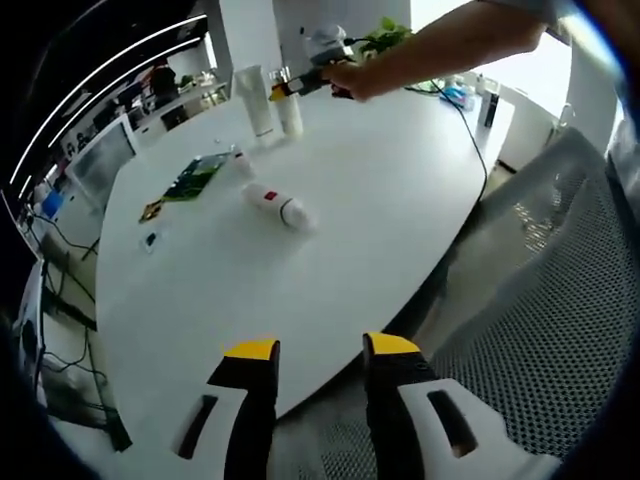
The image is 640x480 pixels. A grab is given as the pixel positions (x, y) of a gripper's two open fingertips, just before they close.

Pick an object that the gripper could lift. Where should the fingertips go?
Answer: [[231, 171], [252, 159]]

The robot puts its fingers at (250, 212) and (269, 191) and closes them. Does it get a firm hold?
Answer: Yes

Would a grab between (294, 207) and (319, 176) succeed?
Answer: No

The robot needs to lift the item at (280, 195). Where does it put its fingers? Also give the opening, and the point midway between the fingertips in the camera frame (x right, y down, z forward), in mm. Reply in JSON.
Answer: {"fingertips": [[257, 226], [291, 193]], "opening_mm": 73, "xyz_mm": [-68, -43, 288]}

